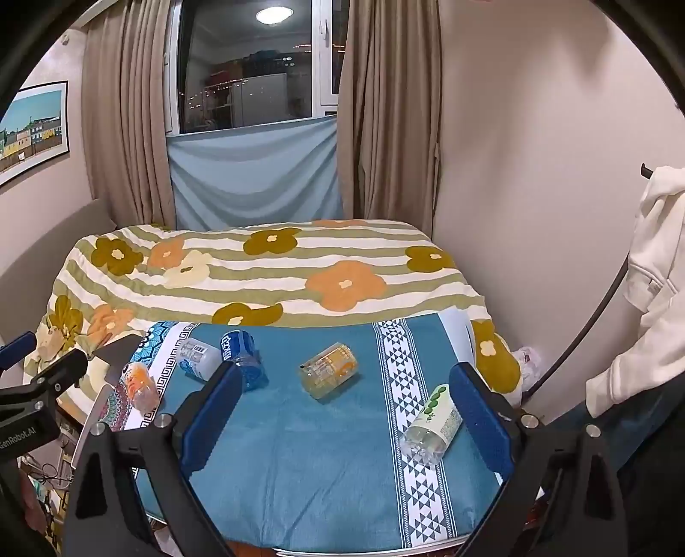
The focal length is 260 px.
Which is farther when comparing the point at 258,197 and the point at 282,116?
the point at 258,197

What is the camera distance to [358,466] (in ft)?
0.964

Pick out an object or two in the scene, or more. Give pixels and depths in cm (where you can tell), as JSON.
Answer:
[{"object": "clear orange-label cup", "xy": [330, 369]}, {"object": "orange-print cup", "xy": [141, 384], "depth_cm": 31.3}, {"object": "green-label cup", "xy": [433, 424], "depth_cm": 28.3}, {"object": "dark blue cup", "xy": [242, 358], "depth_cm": 37.1}, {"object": "white garment", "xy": [655, 279]}, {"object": "grey-white cup", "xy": [197, 356], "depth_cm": 36.8}]

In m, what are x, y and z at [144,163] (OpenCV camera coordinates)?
(-1.136, -0.735, 1.041)

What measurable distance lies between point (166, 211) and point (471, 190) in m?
1.689

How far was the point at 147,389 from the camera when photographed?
314 mm

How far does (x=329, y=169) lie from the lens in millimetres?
1442

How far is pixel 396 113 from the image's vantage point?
3.718 ft

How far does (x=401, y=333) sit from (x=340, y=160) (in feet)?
3.761

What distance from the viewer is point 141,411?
30.6cm

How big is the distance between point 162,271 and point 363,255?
35.41 inches

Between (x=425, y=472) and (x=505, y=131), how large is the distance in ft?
3.508

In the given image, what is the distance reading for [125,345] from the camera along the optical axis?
0.604 meters

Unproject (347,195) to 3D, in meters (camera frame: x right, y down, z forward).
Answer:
(0.025, -0.554, 1.432)

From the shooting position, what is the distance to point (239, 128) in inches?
47.40

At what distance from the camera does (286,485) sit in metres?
0.267

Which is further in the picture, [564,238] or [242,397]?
[564,238]

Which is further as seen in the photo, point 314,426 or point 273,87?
point 273,87
